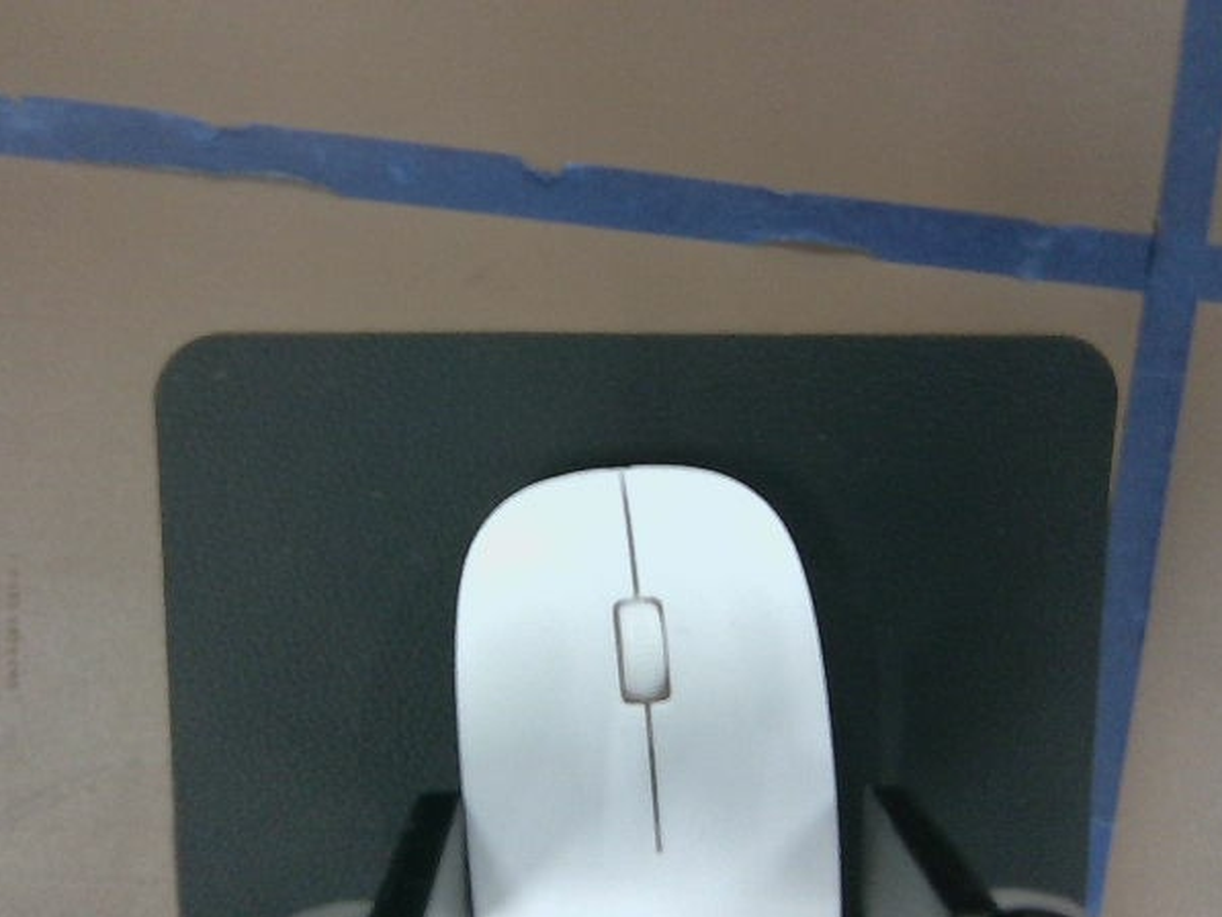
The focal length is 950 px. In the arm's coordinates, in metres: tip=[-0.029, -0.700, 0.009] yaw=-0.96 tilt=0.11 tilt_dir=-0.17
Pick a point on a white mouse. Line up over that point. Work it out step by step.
White mouse: at (639, 613)
Going straight down, the gripper lands at: (661, 833)
Error right in the picture ≈ -0.003 m
Error up in the picture ≈ 0.039 m
Picture right, in the arm's axes = (cos(yaw), sin(yaw)) = (cos(-0.96), sin(-0.96)) = (0.574, -0.819)
Picture up, in the arm's axes = (-sin(yaw), cos(yaw)) = (0.819, 0.574)
Move = error right × picture right + error up × picture up = -0.003 × (0.574, -0.819) + 0.039 × (0.819, 0.574) = (0.030, 0.025) m
Goal = tip + move = (-0.029, -0.700) + (0.030, 0.025) = (0.001, -0.675) m
Length of the move = √(0.030² + 0.025²) = 0.039 m
Lined up before moving (within 0.02 m)? 0.039 ≥ 0.02, so no
